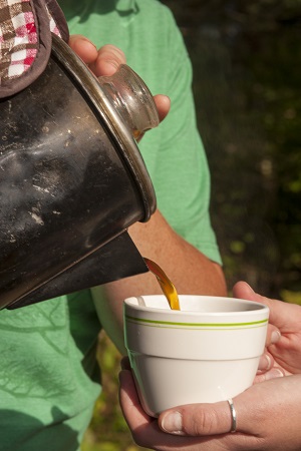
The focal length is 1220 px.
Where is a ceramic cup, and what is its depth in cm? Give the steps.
Pixel: (193, 348)
Edge pixels: (129, 358), (265, 337)
Size in the image = √((265 - 129)² + (358 - 337)²) = 138 px
True size ≈ 8.9 cm
Distance = focal length · true size / size in the image = 1220 · 8.9 / 138 = 78.7 cm
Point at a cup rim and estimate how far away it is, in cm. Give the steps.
Pixel: (199, 313)
Edge pixels: (124, 305), (268, 308)
Size in the image = √((268 - 124)² + (308 - 305)²) = 144 px
True size ≈ 9.5 cm
Distance = focal length · true size / size in the image = 1220 · 9.5 / 144 = 80.5 cm
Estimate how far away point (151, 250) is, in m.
1.000
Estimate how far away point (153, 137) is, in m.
1.064
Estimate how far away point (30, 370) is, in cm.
100.7
